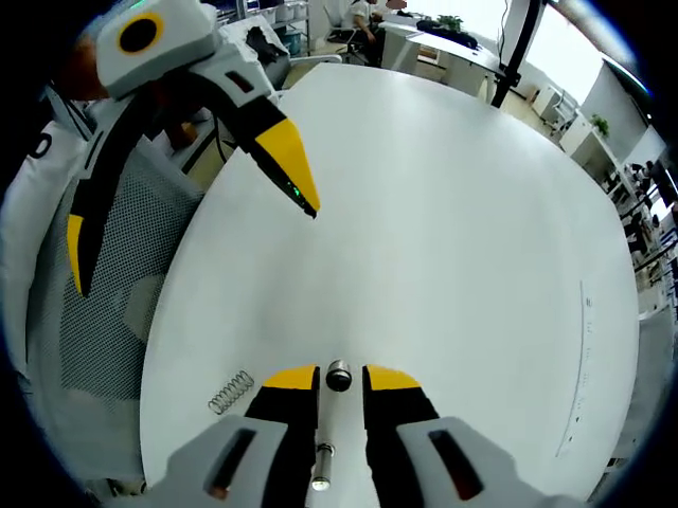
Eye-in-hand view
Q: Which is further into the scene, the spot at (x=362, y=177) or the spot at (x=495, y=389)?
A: The spot at (x=362, y=177) lies farther out.
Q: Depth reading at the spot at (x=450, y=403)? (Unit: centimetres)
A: It's roughly 15.6 centimeters from the lens.
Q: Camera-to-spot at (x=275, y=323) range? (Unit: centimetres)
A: Somewhere near 18.1 centimeters.
